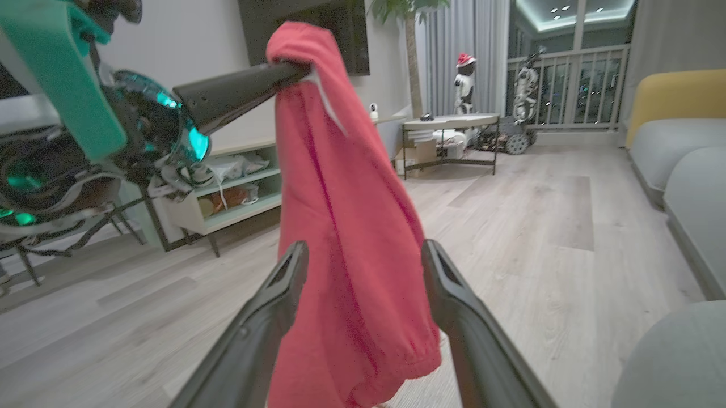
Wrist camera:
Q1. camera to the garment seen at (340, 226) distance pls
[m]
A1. about 0.242 m

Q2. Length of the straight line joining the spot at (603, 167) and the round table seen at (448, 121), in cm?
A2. about 126.7 cm

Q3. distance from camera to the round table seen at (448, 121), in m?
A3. about 2.166 m

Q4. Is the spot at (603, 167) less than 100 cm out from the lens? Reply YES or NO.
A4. NO

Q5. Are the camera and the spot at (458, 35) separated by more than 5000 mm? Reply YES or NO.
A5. NO

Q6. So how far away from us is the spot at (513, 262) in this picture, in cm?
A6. about 110.2 cm

